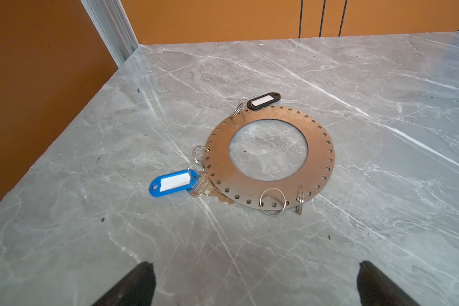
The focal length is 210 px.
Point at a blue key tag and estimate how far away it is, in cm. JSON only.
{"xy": [180, 180], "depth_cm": 21.1}
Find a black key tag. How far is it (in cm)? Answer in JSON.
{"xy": [268, 98], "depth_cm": 28.7}
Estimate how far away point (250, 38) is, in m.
0.41
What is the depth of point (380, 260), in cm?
15.8
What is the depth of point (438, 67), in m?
0.31
